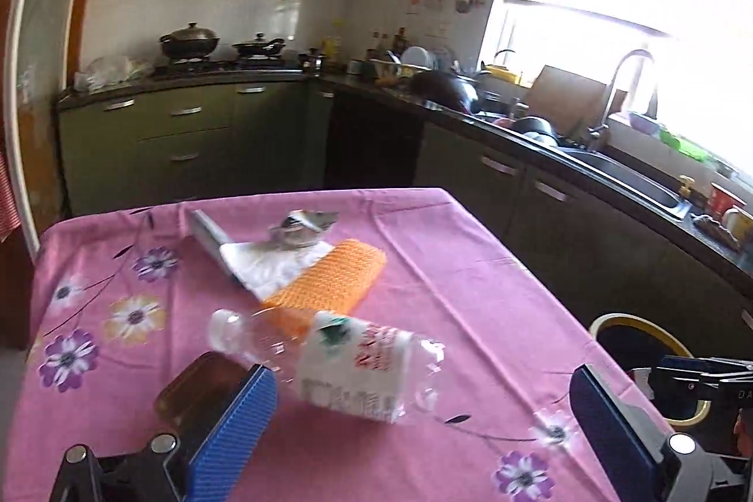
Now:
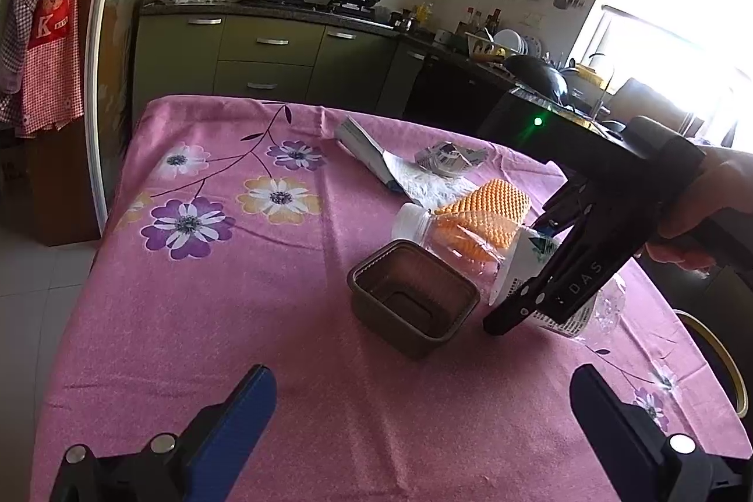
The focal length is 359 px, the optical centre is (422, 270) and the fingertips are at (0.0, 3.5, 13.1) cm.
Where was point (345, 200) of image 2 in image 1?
[188, 306]
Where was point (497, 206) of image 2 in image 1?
[332, 278]
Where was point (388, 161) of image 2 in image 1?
[229, 253]
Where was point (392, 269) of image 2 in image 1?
[207, 381]
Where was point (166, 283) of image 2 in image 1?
[55, 414]
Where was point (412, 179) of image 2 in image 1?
[254, 265]
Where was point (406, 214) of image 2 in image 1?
[214, 324]
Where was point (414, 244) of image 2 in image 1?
[222, 354]
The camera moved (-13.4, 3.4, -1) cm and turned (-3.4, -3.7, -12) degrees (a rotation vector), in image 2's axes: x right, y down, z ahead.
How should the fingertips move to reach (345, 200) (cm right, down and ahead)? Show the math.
Same point in image 1: (188, 306)
Lens distortion: too large to triangulate
Depth ≈ 31.0 cm
Right of the camera ≈ -6.9 cm
Down from the camera ≈ -6.2 cm
From the fingertips = (right, down, depth) − fingertips = (-6.9, -6.2, 31.0) − (0.0, 3.5, 13.1) = (-6.9, -9.7, 17.9) cm
Between the fingers? no
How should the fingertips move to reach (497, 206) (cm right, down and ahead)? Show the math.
Same point in image 1: (332, 278)
Lens distortion: small
With the camera's turn undone = (332, 278) rotated by (3.4, 3.7, 12) degrees = (358, 241)
Disparity in x = 358 − 497 = -139 px
Pixels from centre = 358 − 422 = -64 px
Depth = (focal length × move right − pixels from centre × move ahead) / disparity = (359 × (-13.4) − (-64) × (-1)) / (-139) = (-4810.6 − 64) / (-139) = -4874.6 / (-139) = 35.1 cm
Right of the camera ≈ 7.5 cm
Down from the camera ≈ -6.4 cm
From the fingertips = (right, down, depth) − fingertips = (7.5, -6.4, 35.1) − (0.0, 3.5, 13.1) = (7.5, -9.9, 22.0) cm
Between the fingers? no
